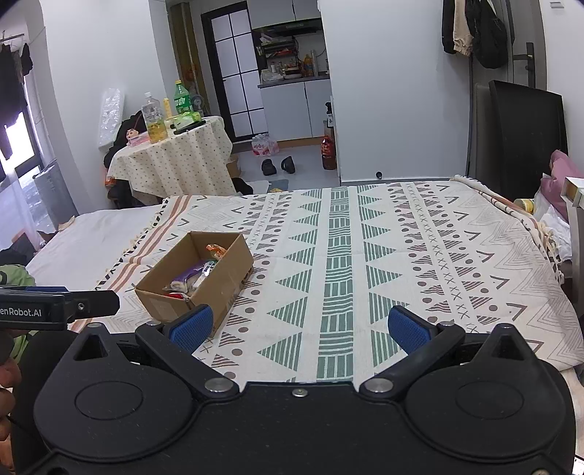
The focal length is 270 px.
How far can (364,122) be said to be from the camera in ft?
5.255

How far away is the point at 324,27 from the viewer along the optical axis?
4.128 feet

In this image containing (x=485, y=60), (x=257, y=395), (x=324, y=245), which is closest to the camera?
(x=257, y=395)

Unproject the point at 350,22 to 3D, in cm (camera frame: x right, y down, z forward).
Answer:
(30.2, -129.3, 121.3)

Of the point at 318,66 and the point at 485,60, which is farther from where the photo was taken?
the point at 318,66

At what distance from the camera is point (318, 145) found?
9.095 ft

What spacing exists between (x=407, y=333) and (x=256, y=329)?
1.274 feet

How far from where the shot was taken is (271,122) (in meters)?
2.823

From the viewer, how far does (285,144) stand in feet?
9.621

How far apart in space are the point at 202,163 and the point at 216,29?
2857mm

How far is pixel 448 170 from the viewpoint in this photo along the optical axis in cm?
167.0

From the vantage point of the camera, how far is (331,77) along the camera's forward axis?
145.6 centimetres

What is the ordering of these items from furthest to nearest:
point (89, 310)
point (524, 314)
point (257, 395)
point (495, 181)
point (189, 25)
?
point (189, 25) > point (495, 181) > point (524, 314) > point (89, 310) > point (257, 395)

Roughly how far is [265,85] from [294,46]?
691mm

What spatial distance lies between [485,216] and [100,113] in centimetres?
226.4

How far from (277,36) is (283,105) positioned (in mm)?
949

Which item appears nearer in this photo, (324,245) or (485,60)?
(324,245)

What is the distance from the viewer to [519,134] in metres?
0.608

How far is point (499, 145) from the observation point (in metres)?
0.668

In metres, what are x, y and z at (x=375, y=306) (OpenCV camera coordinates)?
(0.131, 0.115, 0.455)

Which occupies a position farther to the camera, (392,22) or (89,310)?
(392,22)

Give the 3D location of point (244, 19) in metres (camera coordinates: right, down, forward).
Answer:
(-0.685, -2.704, 2.470)

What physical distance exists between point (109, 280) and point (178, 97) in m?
0.924
